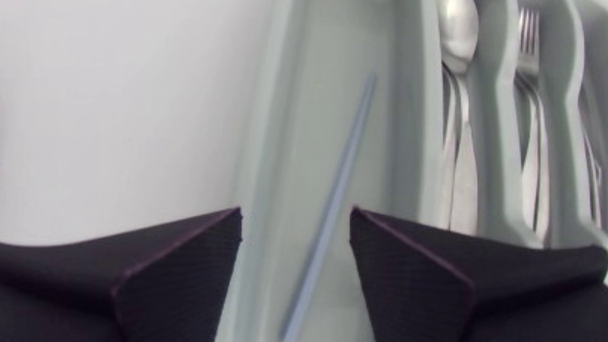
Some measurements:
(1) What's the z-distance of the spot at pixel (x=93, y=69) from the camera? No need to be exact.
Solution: 22 cm.
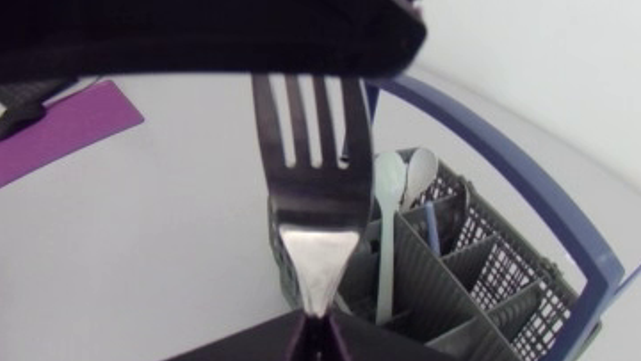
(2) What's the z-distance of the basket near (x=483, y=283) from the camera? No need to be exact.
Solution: 31 cm.
